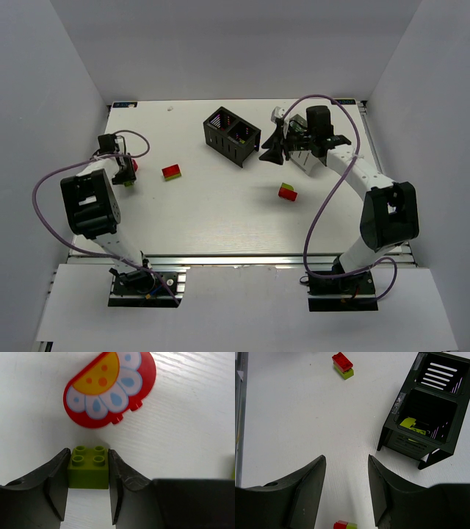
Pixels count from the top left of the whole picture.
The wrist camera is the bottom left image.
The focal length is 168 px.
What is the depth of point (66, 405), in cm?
11.9
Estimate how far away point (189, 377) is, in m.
0.127
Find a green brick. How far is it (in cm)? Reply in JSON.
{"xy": [88, 475], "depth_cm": 12.4}
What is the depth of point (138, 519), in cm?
5.4
